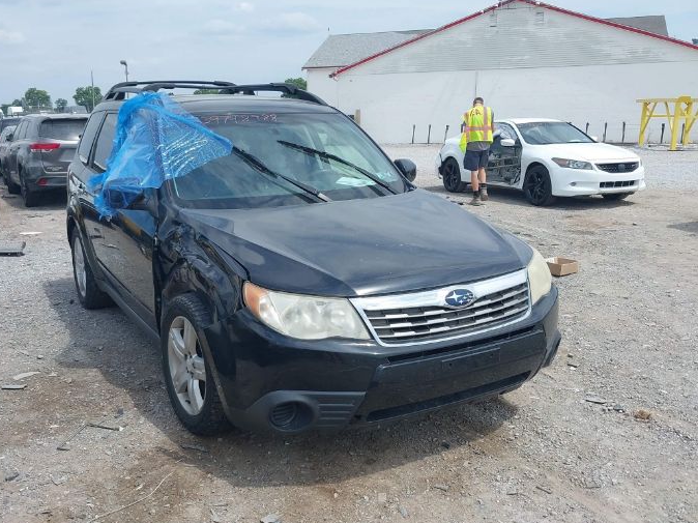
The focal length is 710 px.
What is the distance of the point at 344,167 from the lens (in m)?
4.79

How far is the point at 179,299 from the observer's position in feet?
12.1

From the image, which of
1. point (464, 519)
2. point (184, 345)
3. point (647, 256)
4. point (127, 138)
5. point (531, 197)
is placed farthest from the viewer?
point (531, 197)

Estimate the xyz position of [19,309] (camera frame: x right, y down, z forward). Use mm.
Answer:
(-3048, 439, 6438)

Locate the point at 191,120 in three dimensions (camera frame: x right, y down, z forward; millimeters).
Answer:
(-1003, -893, 4497)

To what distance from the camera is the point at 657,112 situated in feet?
112

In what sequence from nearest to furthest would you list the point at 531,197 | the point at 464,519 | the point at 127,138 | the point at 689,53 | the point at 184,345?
the point at 464,519, the point at 184,345, the point at 127,138, the point at 531,197, the point at 689,53

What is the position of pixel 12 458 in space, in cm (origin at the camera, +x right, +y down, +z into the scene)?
(-177, 104, 365)

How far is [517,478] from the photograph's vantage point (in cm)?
350

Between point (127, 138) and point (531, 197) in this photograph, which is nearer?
point (127, 138)

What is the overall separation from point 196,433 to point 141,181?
5.30 feet

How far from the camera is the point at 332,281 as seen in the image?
127 inches

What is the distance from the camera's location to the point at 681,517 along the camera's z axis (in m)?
3.20

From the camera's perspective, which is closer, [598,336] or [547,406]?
[547,406]

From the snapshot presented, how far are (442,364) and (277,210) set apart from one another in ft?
4.61

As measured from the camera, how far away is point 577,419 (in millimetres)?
4145

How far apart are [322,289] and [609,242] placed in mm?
6883

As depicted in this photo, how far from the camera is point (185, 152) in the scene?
14.2 ft

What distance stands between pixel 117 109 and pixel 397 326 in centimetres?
338

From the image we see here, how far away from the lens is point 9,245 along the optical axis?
935cm

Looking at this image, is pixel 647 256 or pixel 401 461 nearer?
pixel 401 461

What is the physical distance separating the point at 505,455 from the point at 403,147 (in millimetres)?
30934

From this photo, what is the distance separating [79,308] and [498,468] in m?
4.36
